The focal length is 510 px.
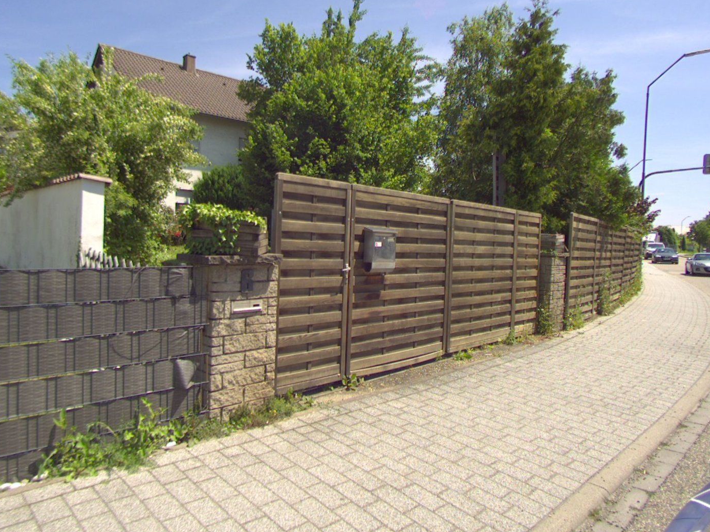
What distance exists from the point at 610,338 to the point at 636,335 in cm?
67

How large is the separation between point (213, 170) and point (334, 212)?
18681 millimetres

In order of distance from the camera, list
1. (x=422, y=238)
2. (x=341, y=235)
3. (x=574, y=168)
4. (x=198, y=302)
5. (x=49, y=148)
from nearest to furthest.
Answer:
(x=198, y=302) < (x=341, y=235) < (x=422, y=238) < (x=49, y=148) < (x=574, y=168)

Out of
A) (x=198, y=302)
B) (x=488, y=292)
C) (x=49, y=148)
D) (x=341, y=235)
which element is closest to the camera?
(x=198, y=302)

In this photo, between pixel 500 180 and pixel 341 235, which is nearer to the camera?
pixel 341 235

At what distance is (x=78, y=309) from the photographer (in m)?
2.88

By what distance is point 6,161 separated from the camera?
8522 mm

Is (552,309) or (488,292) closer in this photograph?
(488,292)

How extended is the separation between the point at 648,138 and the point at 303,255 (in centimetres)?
2424

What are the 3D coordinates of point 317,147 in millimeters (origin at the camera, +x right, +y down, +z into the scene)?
(-1059, -3235, 14254)

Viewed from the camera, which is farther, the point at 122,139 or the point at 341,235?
the point at 122,139

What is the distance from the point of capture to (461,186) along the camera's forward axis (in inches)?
385

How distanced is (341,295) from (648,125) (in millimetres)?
23929

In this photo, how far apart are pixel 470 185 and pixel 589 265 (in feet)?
8.31

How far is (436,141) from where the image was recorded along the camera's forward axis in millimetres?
13036

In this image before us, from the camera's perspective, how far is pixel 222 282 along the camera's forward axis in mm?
3592

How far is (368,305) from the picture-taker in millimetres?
5093

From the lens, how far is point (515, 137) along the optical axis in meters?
8.65

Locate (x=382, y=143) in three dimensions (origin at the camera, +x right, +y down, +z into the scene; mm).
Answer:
(719, -3106, 13486)

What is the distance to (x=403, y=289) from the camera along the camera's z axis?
550 cm

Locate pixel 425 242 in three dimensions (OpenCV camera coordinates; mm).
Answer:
(771, -251, 5799)

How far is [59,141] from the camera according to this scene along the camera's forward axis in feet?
24.5

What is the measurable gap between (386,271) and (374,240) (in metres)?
0.46
